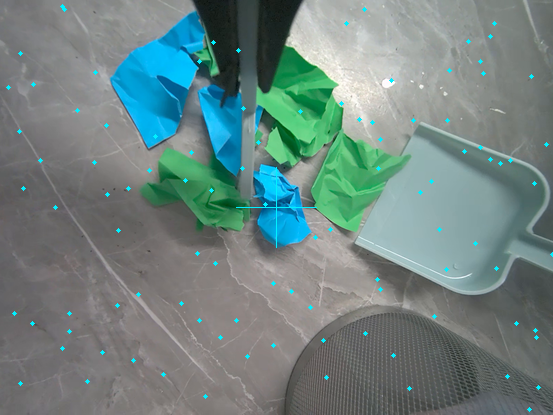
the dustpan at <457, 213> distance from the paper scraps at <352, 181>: 4.1 in
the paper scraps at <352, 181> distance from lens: 9.6 in
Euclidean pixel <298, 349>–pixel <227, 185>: 7.3 in
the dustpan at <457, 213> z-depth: 9.6 in
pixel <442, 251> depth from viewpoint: 9.7 in
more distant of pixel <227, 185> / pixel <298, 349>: Pixel <298, 349>
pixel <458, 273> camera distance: 9.4 in
